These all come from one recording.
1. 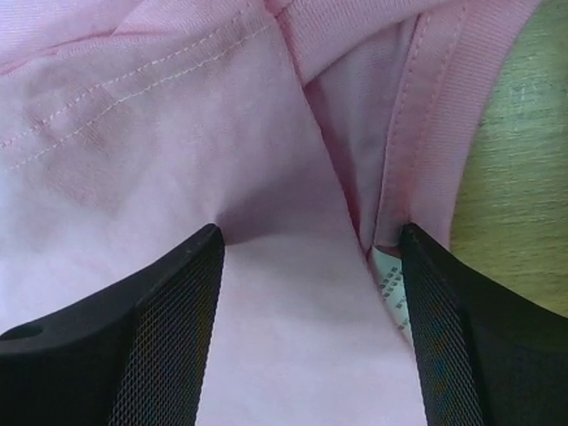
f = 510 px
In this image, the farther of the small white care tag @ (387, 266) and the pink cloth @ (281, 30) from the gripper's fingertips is the pink cloth.
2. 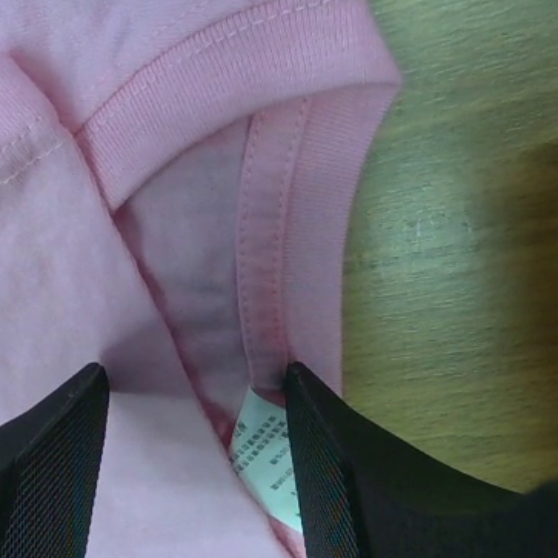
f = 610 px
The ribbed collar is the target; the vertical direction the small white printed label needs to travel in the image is up.
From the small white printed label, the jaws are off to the left as seen in the photo.
